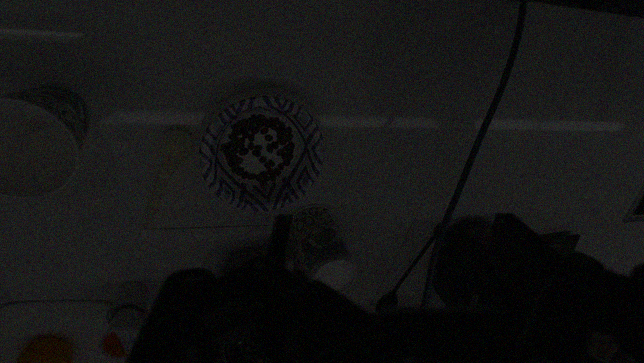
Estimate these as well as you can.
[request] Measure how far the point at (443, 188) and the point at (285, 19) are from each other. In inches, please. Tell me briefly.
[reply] I get 13.8in.
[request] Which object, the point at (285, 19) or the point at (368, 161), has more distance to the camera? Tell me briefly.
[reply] Probably the point at (368, 161).
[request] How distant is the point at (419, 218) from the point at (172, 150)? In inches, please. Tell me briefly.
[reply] Looks like 15.4in.
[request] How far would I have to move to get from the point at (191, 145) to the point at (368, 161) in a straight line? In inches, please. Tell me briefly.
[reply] roughly 9.5in
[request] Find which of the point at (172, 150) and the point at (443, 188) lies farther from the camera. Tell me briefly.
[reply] I'd go with the point at (443, 188).
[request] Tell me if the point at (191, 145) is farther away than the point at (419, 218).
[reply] nope
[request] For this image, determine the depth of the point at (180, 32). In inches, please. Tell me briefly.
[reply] 15.7in, roughly.
